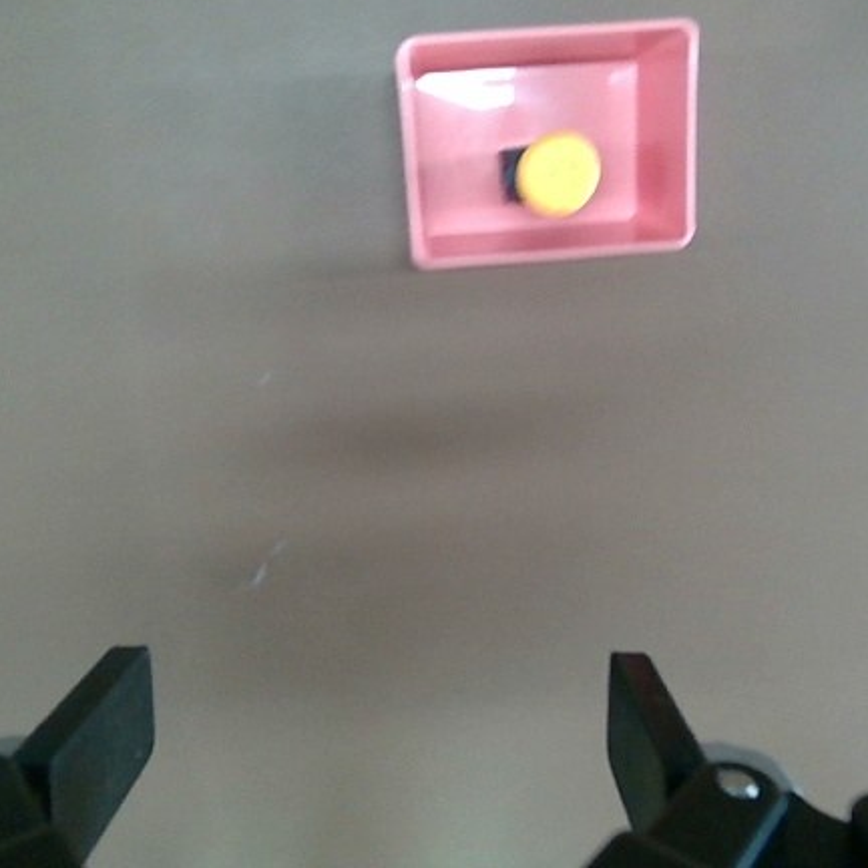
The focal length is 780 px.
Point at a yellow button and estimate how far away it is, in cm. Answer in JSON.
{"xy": [557, 183], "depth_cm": 38.2}
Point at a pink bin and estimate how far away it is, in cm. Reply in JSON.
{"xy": [481, 93], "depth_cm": 44.3}
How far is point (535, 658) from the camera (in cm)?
54.5
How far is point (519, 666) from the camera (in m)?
0.55
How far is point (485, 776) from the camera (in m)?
0.57
